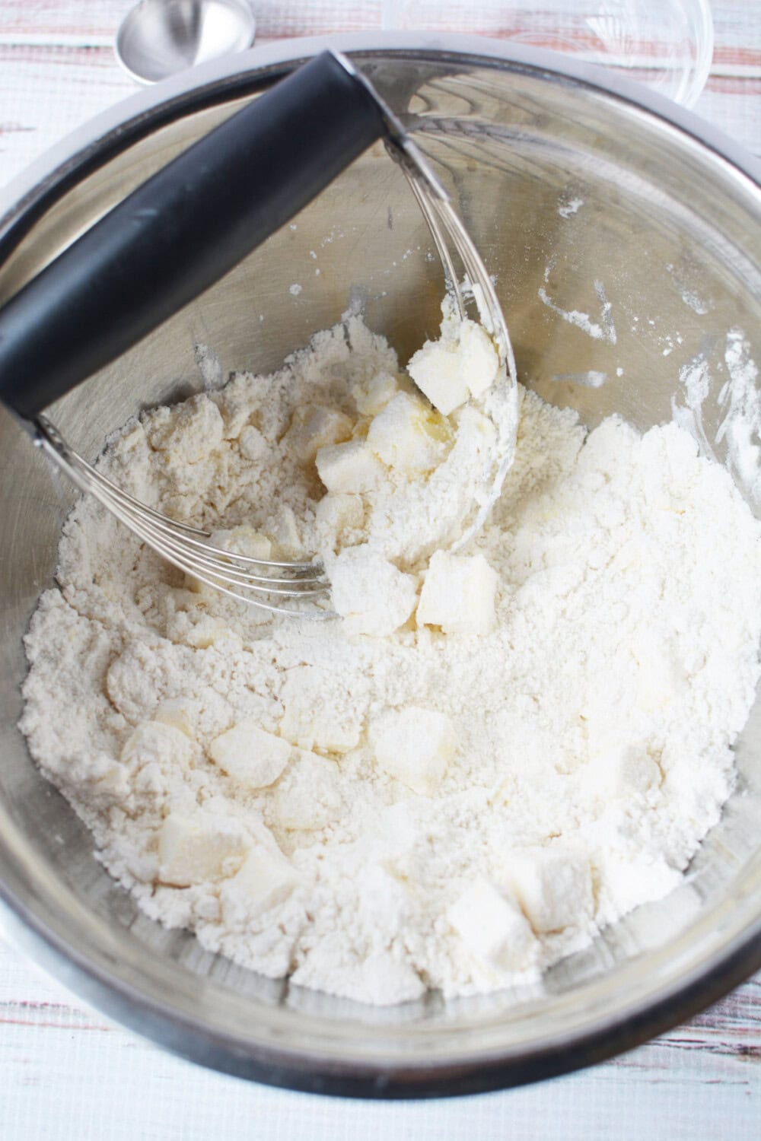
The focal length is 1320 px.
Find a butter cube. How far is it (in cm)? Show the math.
Position in the image: (455, 365)
Edges: (425, 395), (486, 332)
Apparent span = √((486 - 425)² + (395 - 332)²) = 88 px
Real span ≈ 2.0 cm
Depth = focal length × real span / apparent span = 1320 × 2.0 / 88 = 30.0 cm
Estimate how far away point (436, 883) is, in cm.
26.4
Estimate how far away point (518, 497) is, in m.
0.316
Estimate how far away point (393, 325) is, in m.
0.318
